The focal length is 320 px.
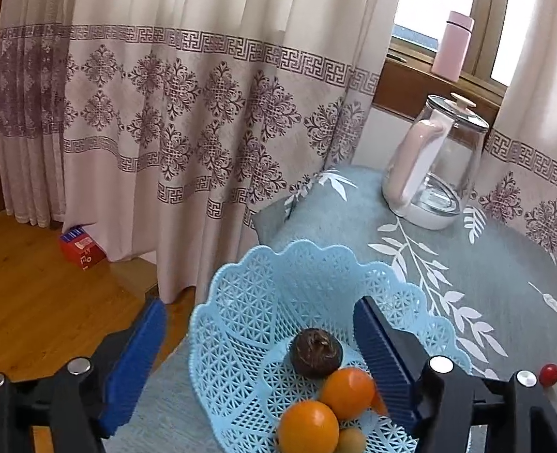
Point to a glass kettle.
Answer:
(437,166)

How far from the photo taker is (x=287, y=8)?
560 mm

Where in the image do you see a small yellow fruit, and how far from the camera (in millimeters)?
(350, 446), 165 millimeters

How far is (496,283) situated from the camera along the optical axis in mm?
390

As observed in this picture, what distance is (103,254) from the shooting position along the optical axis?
117.6 cm

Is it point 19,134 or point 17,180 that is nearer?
point 19,134

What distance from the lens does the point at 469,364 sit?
0.206m

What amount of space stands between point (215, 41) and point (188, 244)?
598mm

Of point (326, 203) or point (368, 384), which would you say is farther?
point (326, 203)

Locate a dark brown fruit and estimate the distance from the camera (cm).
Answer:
(315,353), 21.7 cm

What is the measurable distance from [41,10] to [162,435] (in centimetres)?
132.4

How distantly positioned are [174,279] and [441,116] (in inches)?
35.66

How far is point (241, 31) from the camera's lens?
1.909ft

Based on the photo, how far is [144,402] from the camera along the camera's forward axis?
180 mm

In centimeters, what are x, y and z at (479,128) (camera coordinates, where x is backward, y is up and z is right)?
(-38.8, 14.1, 29.9)

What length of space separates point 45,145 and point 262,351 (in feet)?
4.221

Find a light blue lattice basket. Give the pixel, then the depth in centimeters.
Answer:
(261, 295), 24.5 centimeters

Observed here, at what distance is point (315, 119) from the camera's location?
64.5 cm

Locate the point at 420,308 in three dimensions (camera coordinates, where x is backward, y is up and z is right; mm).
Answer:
(-261, -74, 129)

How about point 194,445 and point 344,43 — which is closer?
point 194,445

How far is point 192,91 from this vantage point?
0.676m
